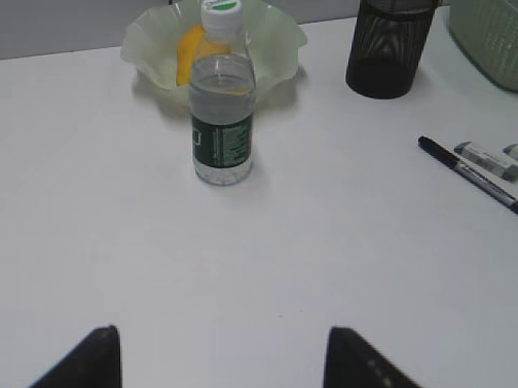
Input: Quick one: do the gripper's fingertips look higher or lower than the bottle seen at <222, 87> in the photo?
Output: lower
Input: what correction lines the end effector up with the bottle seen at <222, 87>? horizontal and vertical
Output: right 1 cm, up 3 cm
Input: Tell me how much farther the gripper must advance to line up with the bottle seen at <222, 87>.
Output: 34 cm
